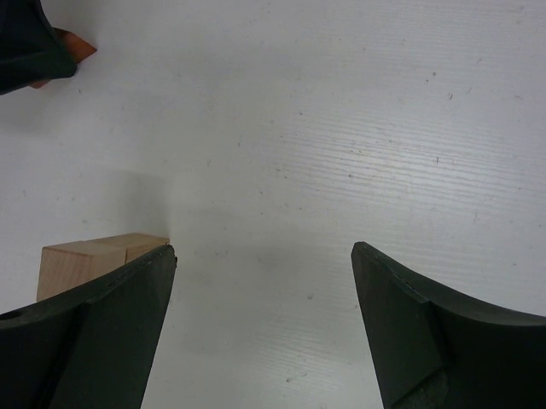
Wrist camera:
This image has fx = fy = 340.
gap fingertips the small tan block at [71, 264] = 9.8 cm
